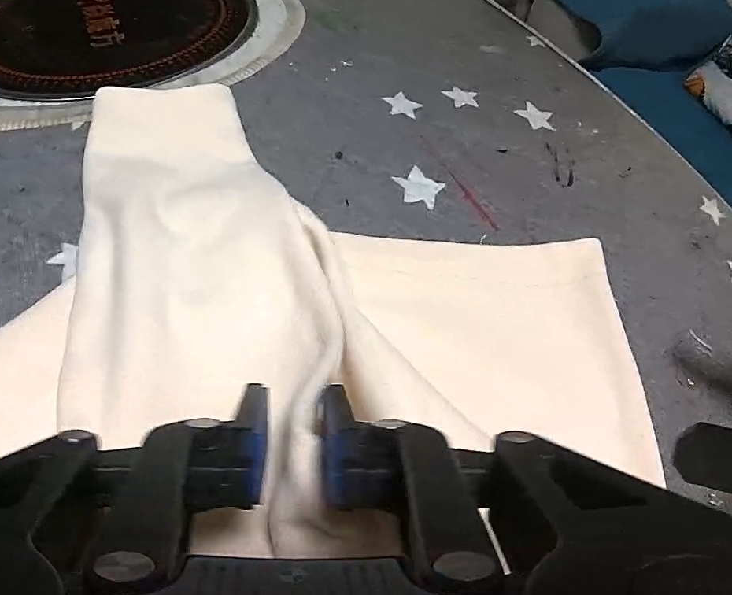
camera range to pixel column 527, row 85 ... 388 millimeters
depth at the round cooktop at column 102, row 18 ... 358 millimeters
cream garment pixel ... column 212, row 254
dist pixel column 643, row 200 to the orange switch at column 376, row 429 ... not in the image
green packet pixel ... no green packet in view
